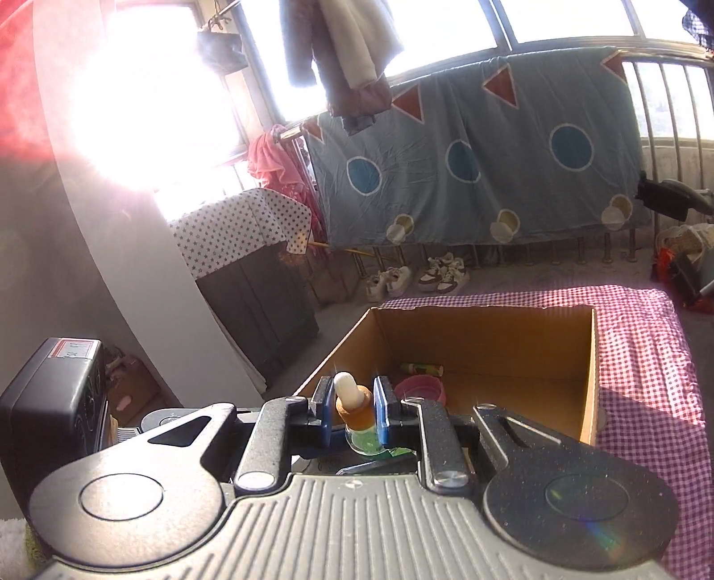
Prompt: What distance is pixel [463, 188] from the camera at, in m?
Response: 1.38

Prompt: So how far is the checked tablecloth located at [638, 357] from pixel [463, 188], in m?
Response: 1.23

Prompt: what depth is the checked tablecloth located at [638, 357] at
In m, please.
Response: 0.30

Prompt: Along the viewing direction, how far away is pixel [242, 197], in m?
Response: 1.19

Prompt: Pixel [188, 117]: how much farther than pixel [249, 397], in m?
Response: 0.42

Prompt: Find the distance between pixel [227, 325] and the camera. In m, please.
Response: 1.15

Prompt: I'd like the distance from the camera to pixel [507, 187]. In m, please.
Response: 1.28

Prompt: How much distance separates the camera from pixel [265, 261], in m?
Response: 1.28

